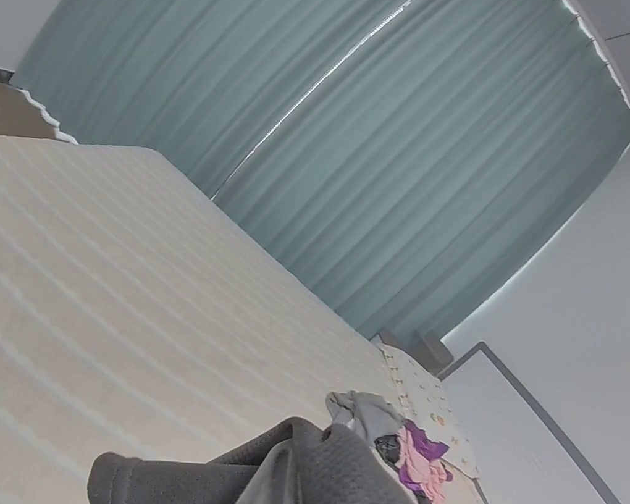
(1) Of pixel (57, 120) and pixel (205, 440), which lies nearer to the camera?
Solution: Looks like pixel (205, 440).
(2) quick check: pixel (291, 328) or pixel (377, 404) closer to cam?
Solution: It's pixel (377, 404).
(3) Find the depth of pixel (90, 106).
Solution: I'd estimate 1.593 m.
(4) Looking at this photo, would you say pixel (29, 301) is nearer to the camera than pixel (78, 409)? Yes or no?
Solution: no
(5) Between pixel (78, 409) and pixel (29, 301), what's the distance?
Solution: ~0.179 m
